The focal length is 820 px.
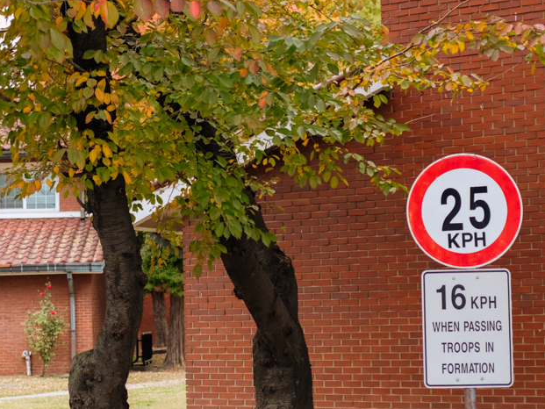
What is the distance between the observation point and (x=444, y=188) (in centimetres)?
442

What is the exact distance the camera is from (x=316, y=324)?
993 cm

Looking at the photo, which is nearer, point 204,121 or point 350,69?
point 204,121

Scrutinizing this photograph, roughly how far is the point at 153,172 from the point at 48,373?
16694 mm

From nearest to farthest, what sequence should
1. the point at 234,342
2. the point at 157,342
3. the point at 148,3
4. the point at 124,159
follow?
1. the point at 148,3
2. the point at 124,159
3. the point at 234,342
4. the point at 157,342

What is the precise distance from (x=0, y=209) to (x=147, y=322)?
378 inches

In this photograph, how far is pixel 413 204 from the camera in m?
4.49

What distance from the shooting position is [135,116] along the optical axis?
5945 mm

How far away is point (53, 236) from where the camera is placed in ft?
71.8

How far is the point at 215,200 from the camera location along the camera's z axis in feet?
20.9

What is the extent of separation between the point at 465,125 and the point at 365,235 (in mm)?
1718

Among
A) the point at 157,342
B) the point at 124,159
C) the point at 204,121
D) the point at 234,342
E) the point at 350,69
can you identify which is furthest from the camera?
the point at 157,342

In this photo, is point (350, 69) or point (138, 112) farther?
point (350, 69)

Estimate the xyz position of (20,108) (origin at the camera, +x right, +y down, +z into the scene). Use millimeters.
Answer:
(-1847, -705, 5962)

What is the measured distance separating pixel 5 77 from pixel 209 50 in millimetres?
1531

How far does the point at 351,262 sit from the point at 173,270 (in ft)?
47.2

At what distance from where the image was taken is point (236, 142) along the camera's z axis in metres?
7.34

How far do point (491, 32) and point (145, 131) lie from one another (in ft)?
10.5

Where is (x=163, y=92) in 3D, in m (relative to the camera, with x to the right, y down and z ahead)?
(-0.88, -0.91, 6.64)

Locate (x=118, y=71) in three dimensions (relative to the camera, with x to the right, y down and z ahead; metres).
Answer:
(-1.19, -1.03, 6.33)

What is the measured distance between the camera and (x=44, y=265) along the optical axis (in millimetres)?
20429

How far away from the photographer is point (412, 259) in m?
9.66

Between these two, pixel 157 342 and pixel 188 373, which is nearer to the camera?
pixel 188 373
